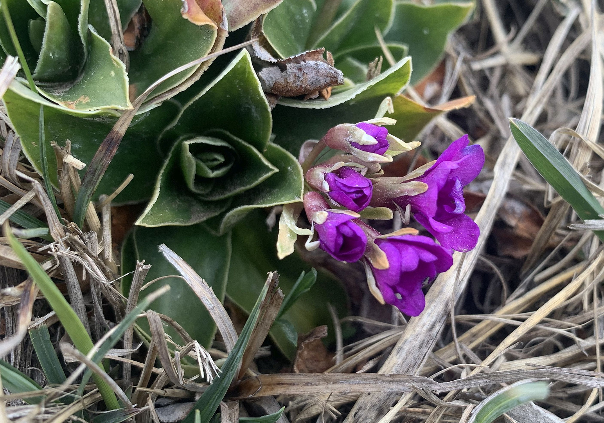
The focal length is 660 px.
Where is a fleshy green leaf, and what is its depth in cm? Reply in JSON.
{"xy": [91, 138], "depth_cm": 13.6}
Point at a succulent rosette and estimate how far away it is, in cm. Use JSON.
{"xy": [222, 157], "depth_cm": 14.2}
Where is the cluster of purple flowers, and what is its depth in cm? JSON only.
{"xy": [401, 195], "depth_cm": 12.7}
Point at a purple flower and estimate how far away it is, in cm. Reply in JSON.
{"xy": [448, 195], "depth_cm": 12.3}
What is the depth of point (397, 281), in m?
0.12
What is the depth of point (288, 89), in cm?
14.3
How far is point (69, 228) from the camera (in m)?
0.13
